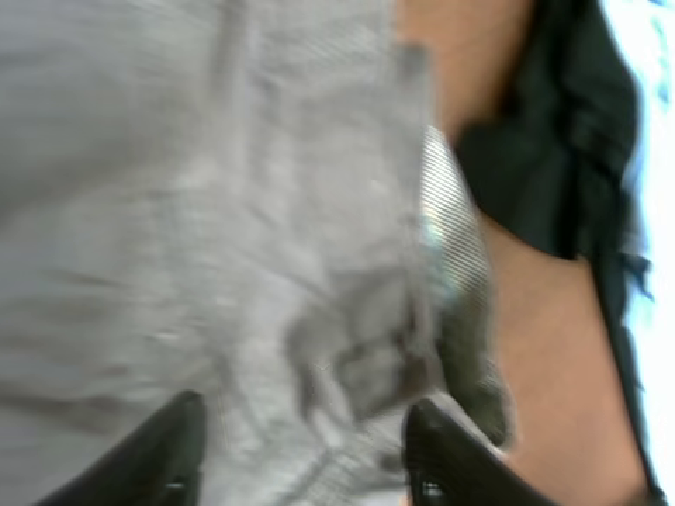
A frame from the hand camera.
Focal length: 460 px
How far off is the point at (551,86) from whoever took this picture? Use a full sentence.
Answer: The point at (551,86) sits 32.1 cm from the camera.
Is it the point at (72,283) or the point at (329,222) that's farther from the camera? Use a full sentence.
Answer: Seen from the camera, of the point at (72,283) and the point at (329,222) the further one is the point at (329,222).
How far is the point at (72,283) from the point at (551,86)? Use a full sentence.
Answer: As the crow flies, the point at (72,283) to the point at (551,86) is 31.8 cm.
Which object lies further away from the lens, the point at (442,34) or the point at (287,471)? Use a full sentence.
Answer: Between the point at (442,34) and the point at (287,471), the object deeper in the scene is the point at (442,34).
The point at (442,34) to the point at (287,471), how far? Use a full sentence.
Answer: A string stretched from the point at (442,34) to the point at (287,471) would measure 27.7 cm.
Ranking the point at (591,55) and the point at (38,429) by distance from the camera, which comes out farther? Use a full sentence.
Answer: From the camera's viewpoint, the farther of the point at (591,55) and the point at (38,429) is the point at (591,55).
